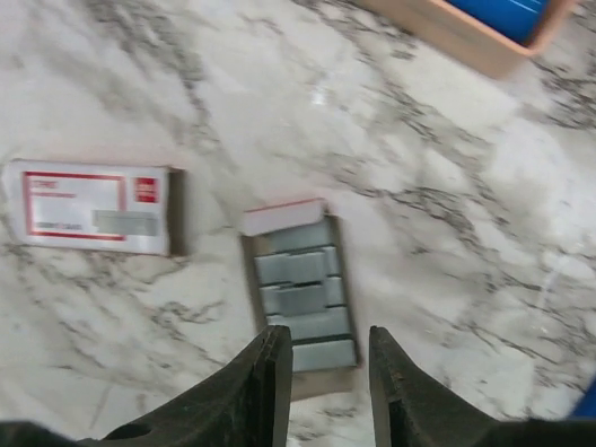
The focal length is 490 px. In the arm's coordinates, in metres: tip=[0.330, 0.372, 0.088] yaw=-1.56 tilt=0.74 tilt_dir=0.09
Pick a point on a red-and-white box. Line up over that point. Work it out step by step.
Red-and-white box: at (85, 206)
Where the gripper would land: (345, 298)
Gap right in the image ≈ -0.109 m
Gap up in the image ≈ 0.040 m
Image right, in the arm's axes = (cos(yaw), sin(yaw)) = (cos(-1.56), sin(-1.56)) = (0.011, -1.000)
Image up, in the arm's axes = (-sin(yaw), cos(yaw)) = (1.000, 0.011)
Move = gap right * image right + gap up * image up = -0.109 * (0.011, -1.000) + 0.040 * (1.000, 0.011) = (0.039, 0.109) m
Target = tip + move = (0.330, 0.372) + (0.039, 0.109) = (0.369, 0.481) m
Distance to move = sqrt(0.039^2 + 0.109^2) = 0.116 m
Lined up to begin with (within 0.02 m)? 0.116 >= 0.02, so no
